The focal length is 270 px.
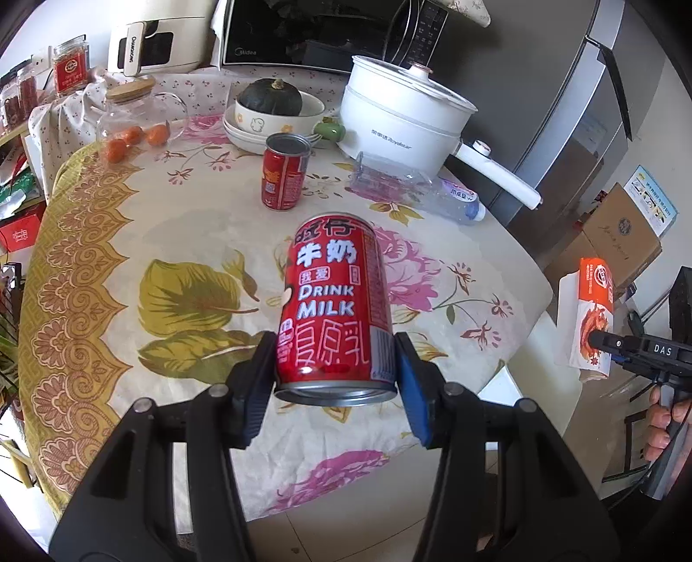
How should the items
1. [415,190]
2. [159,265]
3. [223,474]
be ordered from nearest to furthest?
[223,474] < [159,265] < [415,190]

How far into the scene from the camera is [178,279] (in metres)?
0.225

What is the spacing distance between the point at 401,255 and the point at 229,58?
1.496 feet

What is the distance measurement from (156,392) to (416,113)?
17.59 inches

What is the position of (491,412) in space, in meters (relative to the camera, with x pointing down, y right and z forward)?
(0.047, 0.053, 0.069)

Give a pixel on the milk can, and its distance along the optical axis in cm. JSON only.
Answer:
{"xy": [335, 302], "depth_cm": 10.5}

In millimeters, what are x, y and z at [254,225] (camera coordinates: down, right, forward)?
(-53, -92, 291)

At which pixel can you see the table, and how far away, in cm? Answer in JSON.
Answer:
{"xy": [108, 259], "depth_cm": 20.9}

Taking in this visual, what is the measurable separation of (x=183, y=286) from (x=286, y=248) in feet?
0.379

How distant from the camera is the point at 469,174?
629 mm

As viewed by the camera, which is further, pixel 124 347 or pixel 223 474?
pixel 124 347

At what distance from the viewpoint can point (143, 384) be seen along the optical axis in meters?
0.159

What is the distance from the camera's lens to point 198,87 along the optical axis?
0.379 meters

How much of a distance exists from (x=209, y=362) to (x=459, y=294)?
0.938 feet

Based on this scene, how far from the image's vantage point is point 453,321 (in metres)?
0.276

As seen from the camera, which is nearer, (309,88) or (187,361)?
(187,361)

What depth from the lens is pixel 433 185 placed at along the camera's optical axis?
348 mm

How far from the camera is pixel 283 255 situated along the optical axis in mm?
277

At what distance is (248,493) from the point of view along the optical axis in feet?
0.442
